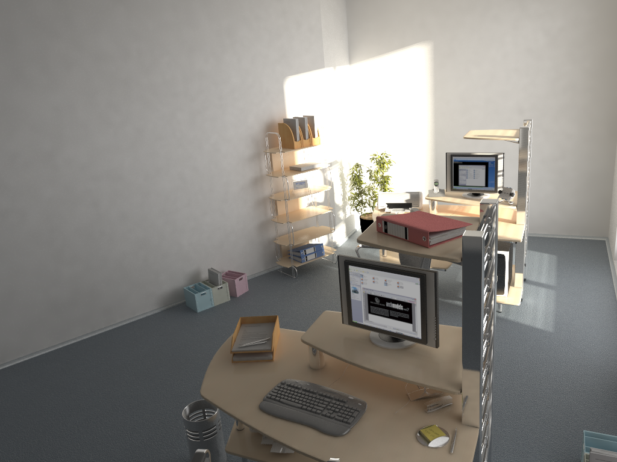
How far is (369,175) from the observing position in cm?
706

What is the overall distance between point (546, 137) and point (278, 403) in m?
4.92

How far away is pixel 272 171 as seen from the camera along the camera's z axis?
230 inches

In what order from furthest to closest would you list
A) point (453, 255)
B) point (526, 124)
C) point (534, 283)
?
point (534, 283) > point (526, 124) > point (453, 255)

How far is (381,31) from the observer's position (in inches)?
253

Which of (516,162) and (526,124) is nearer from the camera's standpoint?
(526,124)

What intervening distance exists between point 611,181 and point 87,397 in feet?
18.5

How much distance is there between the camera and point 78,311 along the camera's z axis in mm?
4812

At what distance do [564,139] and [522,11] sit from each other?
4.82 ft

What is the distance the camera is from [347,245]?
665 centimetres

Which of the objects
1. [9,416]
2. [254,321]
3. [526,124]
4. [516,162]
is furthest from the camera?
[516,162]

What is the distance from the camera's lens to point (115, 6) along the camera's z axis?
4520 mm

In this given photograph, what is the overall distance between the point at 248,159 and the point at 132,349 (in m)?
2.23

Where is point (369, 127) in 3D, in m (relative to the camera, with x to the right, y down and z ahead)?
(0.78, -1.33, 6.85)

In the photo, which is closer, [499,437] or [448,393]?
[448,393]

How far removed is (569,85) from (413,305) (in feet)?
14.8

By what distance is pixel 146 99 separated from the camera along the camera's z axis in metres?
4.83

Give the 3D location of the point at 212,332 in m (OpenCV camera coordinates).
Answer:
(-0.85, 0.91, 4.77)

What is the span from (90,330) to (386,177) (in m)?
3.70

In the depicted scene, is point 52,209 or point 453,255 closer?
point 453,255

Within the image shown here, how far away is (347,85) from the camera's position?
6674 millimetres

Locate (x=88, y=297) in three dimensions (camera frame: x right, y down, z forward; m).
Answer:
(-1.99, 0.60, 4.84)

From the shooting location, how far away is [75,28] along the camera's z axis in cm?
436
